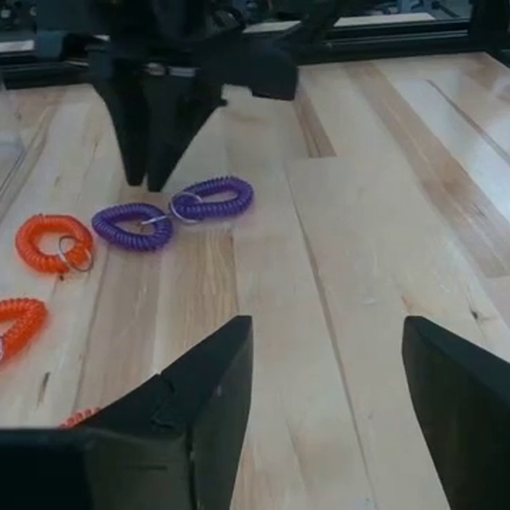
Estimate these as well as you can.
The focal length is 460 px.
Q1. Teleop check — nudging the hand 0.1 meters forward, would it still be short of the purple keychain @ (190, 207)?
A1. Yes

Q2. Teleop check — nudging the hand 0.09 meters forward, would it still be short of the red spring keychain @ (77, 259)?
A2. Yes

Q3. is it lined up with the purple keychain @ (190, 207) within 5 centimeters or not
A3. No

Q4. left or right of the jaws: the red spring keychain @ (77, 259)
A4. left

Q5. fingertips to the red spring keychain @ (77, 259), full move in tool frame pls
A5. Left 0.138 meters, down 0.039 meters and forward 0.162 meters

